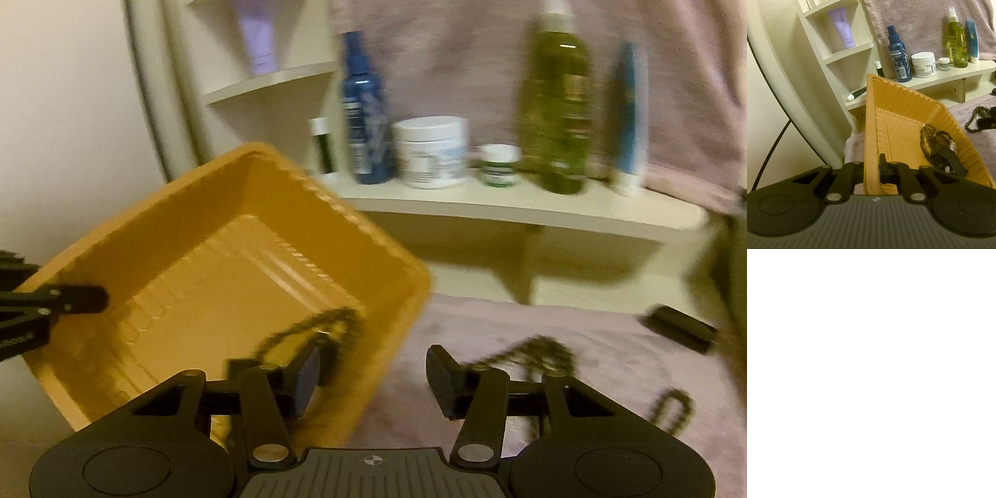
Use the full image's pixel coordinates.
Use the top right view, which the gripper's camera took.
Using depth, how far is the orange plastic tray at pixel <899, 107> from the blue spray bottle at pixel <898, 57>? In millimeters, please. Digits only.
123
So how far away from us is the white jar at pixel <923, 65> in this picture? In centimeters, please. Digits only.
31.9
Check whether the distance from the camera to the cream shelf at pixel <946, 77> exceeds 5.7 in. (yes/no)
Yes.
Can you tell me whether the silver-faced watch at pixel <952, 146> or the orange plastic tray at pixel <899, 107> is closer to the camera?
silver-faced watch
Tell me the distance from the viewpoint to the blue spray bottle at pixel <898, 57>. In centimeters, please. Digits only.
31.7
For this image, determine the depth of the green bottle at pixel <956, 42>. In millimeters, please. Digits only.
286
